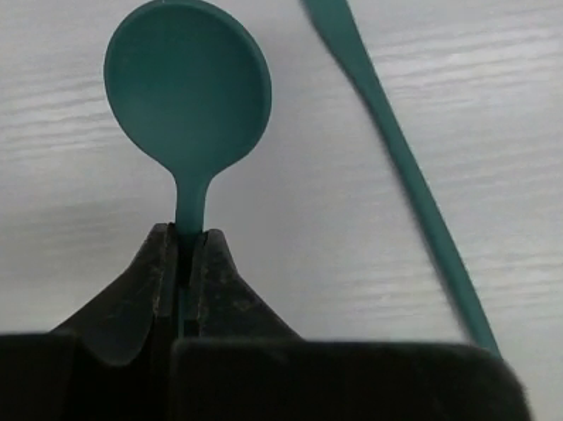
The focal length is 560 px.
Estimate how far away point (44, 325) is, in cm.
19.7
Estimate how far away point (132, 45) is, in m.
0.129
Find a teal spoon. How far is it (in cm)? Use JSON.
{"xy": [188, 88], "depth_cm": 13.1}
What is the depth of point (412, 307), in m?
0.200
